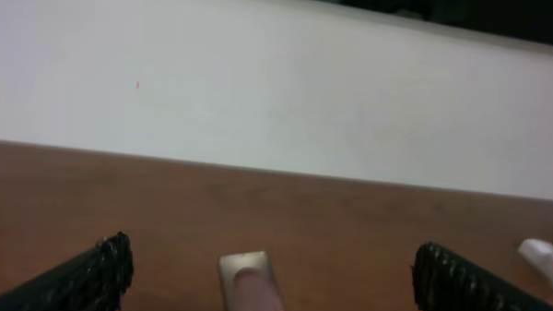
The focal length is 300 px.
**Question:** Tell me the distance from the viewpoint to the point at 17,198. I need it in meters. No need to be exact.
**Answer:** 0.49

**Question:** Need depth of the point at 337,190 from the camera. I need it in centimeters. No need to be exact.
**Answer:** 68

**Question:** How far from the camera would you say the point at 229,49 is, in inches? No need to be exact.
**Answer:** 22

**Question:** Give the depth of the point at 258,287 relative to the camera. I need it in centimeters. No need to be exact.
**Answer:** 41

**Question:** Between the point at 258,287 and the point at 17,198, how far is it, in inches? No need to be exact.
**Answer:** 17

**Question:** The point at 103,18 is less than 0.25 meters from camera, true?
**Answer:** no

